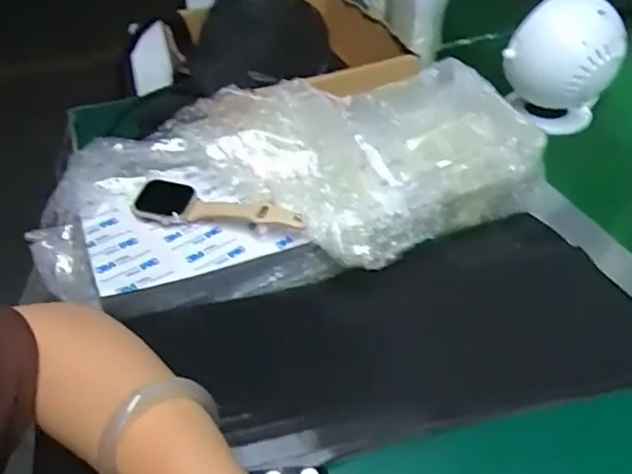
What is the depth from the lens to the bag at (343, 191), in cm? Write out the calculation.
Opposite edges: (35, 233), (541, 133)
True size across the view ≈ 38.7 cm
Size in pixels = √((541 - 35)² + (233 - 133)²) = 516 px
Focal length ≈ 590 px
Depth = focal length × true size / size in pixels = 590 × 38.7 / 516 = 44.2 cm
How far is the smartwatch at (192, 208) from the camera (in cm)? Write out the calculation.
Opposite edges: (140, 192), (303, 228)
True size across the view ≈ 11.9 cm
Size in pixels = √((303 - 140)² + (228 - 192)²) = 167 px
Depth = focal length × true size / size in pixels = 590 × 11.9 / 167 = 42.0 cm
